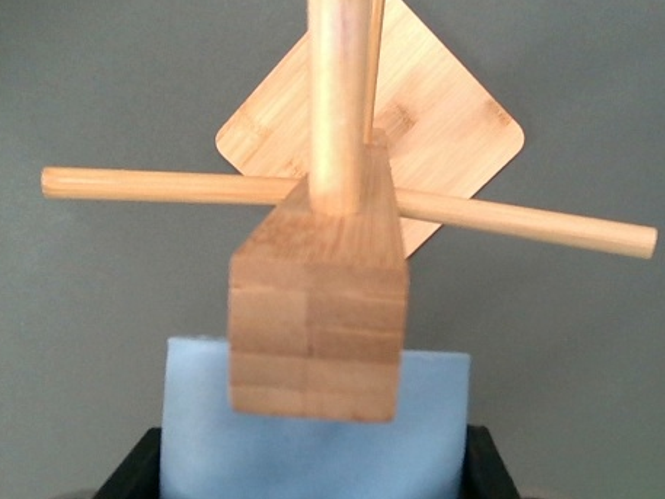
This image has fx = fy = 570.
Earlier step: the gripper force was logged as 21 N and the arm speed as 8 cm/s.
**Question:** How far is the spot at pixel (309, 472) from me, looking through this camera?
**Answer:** Approx. 11.6 centimeters.

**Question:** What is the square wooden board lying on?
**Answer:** It is lying on the grey surface.

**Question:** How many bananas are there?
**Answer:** There are no bananas in view.

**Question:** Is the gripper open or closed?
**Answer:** I can't tell, because the wooden block and the blue object hide most of the gripper.

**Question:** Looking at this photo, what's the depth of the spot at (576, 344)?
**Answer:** Approx. 43.5 centimeters.

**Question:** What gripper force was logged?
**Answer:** 21 N

